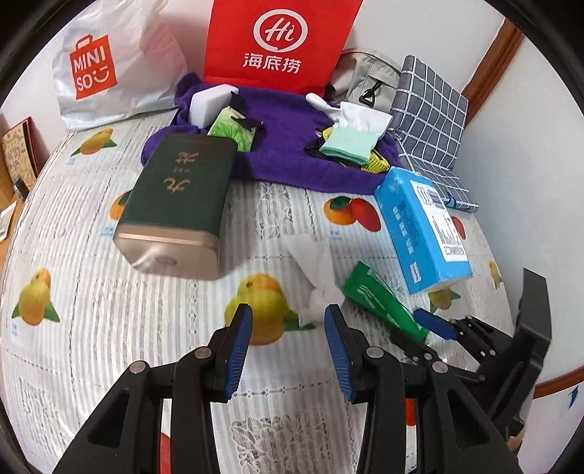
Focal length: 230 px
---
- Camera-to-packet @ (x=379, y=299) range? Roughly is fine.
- approximately 209 millimeters
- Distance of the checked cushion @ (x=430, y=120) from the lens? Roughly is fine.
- approximately 339 millimeters
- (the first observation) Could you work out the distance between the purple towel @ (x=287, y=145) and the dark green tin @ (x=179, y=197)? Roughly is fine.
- approximately 203 millimeters
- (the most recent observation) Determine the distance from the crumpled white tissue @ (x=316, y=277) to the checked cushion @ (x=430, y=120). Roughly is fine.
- approximately 426 millimeters
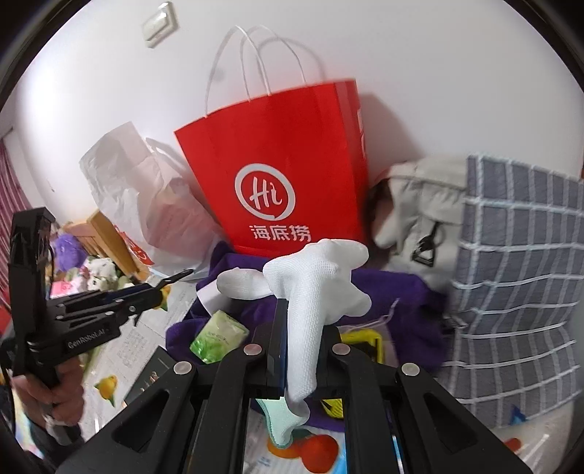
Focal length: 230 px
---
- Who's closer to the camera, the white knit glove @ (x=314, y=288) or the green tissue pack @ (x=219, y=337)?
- the white knit glove
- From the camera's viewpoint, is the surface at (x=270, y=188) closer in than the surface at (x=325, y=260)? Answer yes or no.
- no
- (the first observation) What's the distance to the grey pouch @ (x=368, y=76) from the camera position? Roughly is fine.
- approximately 320 millimeters
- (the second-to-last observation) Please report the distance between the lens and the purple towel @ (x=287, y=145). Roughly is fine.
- approximately 292 millimeters
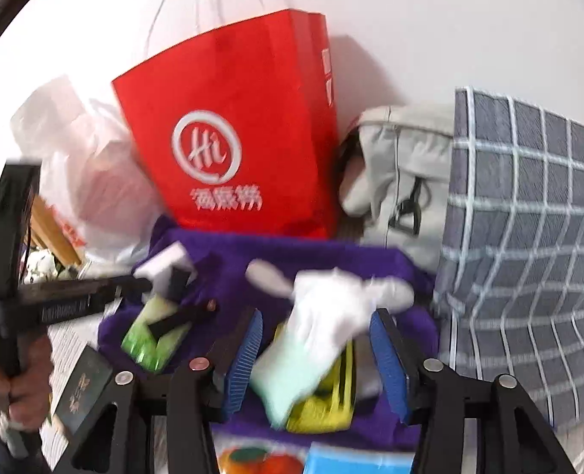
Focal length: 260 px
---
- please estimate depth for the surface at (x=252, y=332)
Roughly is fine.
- approximately 97 millimeters
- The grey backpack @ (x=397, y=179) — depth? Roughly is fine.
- approximately 239 millimeters
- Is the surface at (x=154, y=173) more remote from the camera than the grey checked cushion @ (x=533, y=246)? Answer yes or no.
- yes
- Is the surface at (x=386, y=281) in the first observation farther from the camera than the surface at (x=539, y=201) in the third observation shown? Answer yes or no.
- yes
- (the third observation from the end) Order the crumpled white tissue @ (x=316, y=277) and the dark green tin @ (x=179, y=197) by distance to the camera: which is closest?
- the dark green tin
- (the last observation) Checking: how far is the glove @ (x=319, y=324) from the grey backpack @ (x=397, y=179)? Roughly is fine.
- approximately 156 millimeters
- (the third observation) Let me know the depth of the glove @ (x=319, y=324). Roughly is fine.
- approximately 182 millimeters
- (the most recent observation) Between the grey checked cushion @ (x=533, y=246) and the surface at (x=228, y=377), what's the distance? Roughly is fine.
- approximately 242 millimeters
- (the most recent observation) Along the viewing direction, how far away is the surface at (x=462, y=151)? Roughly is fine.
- approximately 150 millimeters
